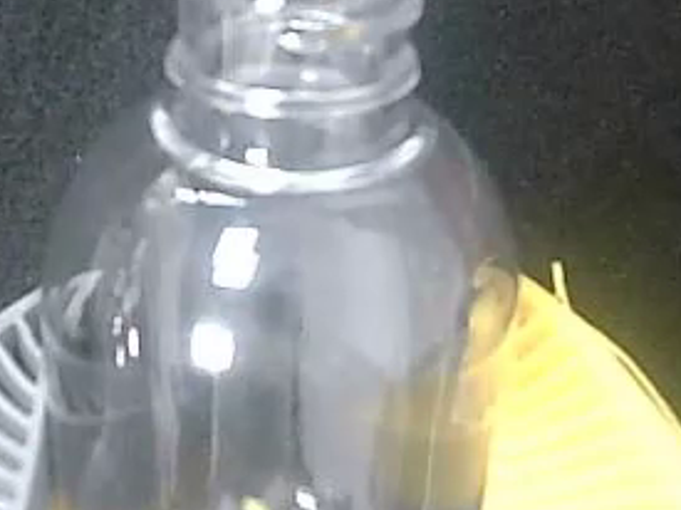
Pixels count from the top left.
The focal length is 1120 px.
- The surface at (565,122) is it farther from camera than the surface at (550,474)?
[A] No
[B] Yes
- B
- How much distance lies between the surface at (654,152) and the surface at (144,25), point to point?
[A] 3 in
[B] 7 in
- A
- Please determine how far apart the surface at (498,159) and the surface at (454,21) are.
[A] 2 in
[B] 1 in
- B
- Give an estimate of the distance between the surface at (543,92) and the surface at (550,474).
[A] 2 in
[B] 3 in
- B
